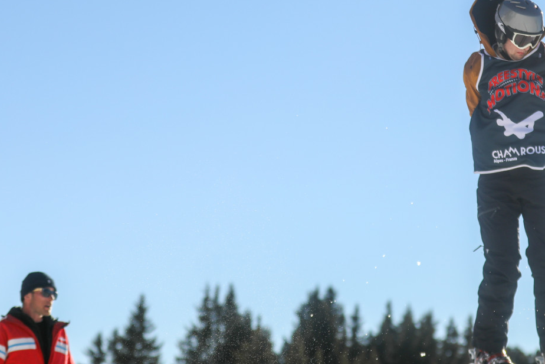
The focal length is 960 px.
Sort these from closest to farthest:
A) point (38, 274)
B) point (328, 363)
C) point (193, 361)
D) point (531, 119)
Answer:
1. point (531, 119)
2. point (38, 274)
3. point (328, 363)
4. point (193, 361)

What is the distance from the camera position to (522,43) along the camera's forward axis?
20.6 feet

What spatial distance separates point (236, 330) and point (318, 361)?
36.8 feet

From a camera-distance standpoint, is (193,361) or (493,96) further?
(193,361)

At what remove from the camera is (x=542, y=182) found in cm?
625

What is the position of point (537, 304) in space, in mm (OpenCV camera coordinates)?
(1768, 815, 6357)

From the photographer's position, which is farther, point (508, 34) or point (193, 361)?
point (193, 361)

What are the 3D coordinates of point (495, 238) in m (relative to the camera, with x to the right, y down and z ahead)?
(1.49, 0.38, 6.36)

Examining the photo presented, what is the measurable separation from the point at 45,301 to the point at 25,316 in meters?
0.19

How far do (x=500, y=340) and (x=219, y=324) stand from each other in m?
46.9

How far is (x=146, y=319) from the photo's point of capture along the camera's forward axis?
6625 centimetres

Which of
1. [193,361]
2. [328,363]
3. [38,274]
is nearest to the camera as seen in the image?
[38,274]

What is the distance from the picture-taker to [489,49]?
21.2ft

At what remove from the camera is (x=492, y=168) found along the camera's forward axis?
6320 millimetres

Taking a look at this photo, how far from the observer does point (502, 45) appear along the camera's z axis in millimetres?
6335

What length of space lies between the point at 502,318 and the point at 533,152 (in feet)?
3.82

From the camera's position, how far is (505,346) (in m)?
6.46

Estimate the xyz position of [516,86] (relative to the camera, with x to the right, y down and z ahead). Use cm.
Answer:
(161, -63, 624)

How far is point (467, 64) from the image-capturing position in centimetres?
655

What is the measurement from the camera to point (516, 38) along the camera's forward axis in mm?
6232

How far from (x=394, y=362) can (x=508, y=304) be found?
52.1 meters

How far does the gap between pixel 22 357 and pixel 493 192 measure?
3950 millimetres

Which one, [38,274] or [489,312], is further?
[38,274]
